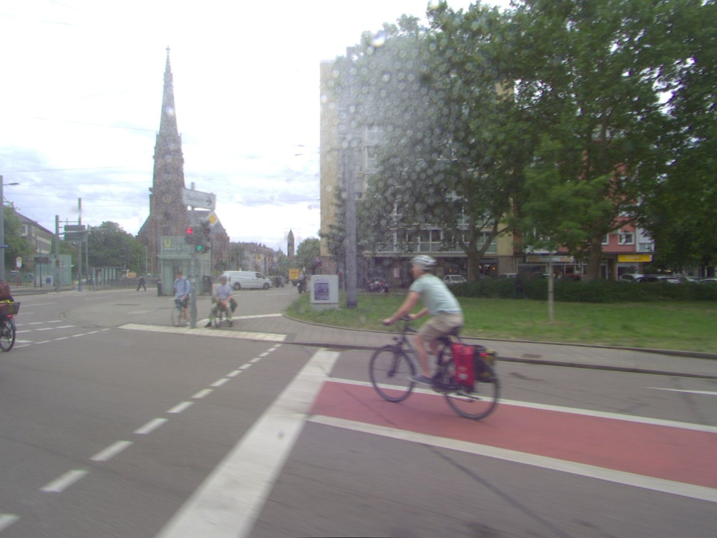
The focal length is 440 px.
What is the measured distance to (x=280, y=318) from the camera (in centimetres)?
1578

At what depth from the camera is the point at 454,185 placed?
39.9m

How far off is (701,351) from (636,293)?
18090 mm

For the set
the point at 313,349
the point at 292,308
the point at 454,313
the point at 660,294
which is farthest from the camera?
the point at 660,294

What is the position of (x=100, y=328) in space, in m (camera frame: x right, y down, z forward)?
(-8.31, 1.85, 13.91)

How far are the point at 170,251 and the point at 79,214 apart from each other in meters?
19.2

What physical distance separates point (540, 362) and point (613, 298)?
757 inches

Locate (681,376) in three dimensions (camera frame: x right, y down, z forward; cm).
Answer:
(525, 169, 727)

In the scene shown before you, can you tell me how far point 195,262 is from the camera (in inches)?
1278

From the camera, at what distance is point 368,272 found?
151 ft

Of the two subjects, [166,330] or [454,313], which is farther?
[166,330]

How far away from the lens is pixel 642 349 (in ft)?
30.5

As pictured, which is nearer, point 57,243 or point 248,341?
point 248,341

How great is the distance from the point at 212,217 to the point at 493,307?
14433 millimetres

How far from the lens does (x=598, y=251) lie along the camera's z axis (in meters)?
26.3

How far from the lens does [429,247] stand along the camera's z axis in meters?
44.9

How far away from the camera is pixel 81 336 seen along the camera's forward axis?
39.5ft

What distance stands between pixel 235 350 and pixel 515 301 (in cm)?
2074

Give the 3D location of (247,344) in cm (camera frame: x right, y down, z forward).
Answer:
(-279, 183, 1093)

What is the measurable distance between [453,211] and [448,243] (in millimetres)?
4767

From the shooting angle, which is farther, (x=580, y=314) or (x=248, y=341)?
(x=580, y=314)

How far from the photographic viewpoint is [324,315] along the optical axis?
51.8ft

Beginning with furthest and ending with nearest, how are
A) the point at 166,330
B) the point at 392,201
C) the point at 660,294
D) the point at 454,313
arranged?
the point at 392,201 → the point at 660,294 → the point at 166,330 → the point at 454,313
